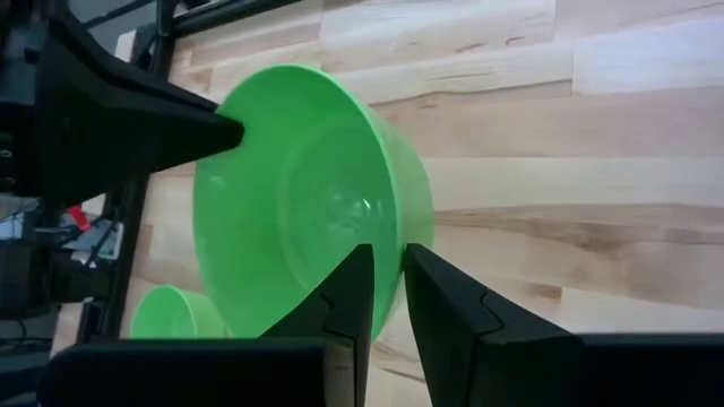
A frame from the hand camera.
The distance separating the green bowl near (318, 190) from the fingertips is 8.6 centimetres.
